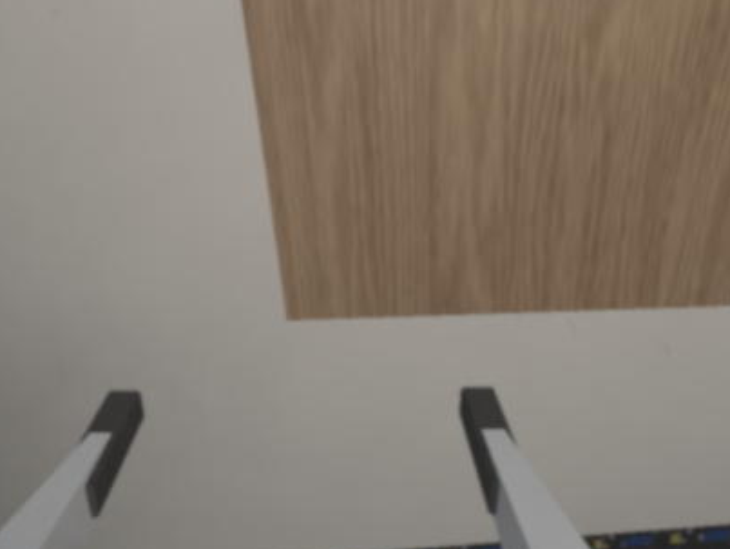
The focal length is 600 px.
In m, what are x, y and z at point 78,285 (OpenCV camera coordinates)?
(-0.226, 0.009, 0.460)

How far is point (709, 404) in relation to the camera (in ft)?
1.652

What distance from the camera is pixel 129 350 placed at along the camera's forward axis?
490 mm

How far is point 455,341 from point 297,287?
0.432 ft

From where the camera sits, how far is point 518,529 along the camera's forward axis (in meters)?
0.104

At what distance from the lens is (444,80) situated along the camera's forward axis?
378 millimetres

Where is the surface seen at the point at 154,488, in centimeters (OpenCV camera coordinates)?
(-20.2, 20.5, 57.1)

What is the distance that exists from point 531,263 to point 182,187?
25.8 centimetres

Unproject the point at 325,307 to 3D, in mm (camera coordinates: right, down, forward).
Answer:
(-31, 25, 464)

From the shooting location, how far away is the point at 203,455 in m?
0.548

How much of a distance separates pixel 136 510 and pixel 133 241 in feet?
0.988

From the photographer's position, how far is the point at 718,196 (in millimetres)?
414

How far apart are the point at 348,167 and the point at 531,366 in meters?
0.221

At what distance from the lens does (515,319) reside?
0.467 meters

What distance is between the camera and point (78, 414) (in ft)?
1.728

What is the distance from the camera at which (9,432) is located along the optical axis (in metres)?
0.540
